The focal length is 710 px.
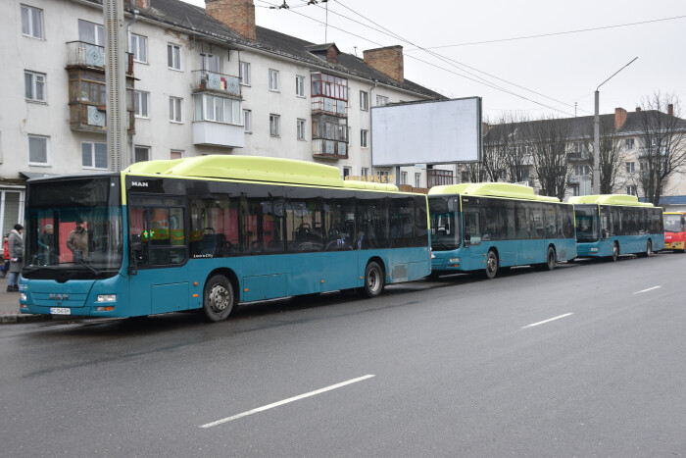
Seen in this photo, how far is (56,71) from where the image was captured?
30312 millimetres

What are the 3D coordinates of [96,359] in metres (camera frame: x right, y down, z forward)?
(-3.17, 1.68, 9.20)

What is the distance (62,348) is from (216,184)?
168 inches

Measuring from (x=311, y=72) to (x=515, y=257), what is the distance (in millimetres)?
25266

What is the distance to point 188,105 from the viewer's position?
3706 cm

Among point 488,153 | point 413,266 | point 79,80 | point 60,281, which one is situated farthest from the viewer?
point 488,153

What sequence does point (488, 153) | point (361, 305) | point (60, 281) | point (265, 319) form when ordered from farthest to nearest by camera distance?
point (488, 153) > point (361, 305) > point (265, 319) > point (60, 281)

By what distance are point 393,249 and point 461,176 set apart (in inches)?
2173

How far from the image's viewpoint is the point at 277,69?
43.8 m

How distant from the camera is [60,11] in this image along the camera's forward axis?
30469mm

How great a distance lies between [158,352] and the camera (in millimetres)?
9703

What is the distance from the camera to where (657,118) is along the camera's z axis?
216ft

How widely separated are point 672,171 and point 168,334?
65.3 m

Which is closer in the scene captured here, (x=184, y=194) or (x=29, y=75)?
(x=184, y=194)

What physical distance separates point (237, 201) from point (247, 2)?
31.7 meters

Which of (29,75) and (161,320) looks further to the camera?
(29,75)

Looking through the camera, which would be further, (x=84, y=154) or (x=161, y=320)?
(x=84, y=154)

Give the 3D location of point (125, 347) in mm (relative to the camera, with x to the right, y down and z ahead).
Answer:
(-3115, 1702, 10258)

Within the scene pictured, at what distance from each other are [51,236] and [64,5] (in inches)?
883

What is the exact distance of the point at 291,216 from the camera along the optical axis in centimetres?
1504

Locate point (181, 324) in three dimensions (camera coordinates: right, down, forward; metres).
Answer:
(-2.96, 1.75, 13.14)

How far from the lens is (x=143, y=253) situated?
1166 centimetres

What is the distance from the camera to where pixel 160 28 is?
35562 mm
